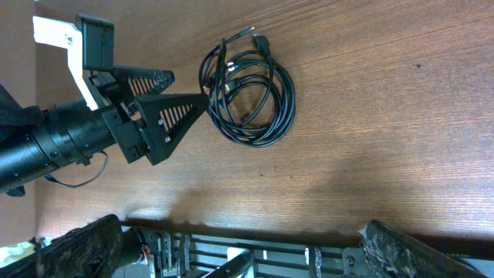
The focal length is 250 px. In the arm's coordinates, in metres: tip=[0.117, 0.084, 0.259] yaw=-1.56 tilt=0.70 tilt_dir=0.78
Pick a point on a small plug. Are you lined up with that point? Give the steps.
Small plug: at (261, 42)
Going straight down, the gripper lands at: (351, 174)
Gap right in the picture ≈ -0.125 m
Gap up in the picture ≈ 0.199 m
Picture right, in the arm's axes = (cos(yaw), sin(yaw)) = (cos(-1.56), sin(-1.56)) = (0.011, -1.000)
Picture up, in the arm's axes = (-sin(yaw), cos(yaw)) = (1.000, 0.011)
Move = gap right · picture right + gap up · picture up = -0.125 · (0.011, -1.000) + 0.199 · (1.000, 0.011) = (0.198, 0.127) m
Goal = tip + move = (0.117, 0.084) + (0.198, 0.127) = (0.315, 0.211) m
Length of the move = √(0.198² + 0.127²) = 0.235 m
Lined up (within 0.02 m)? 0.235 ≥ 0.02, so no
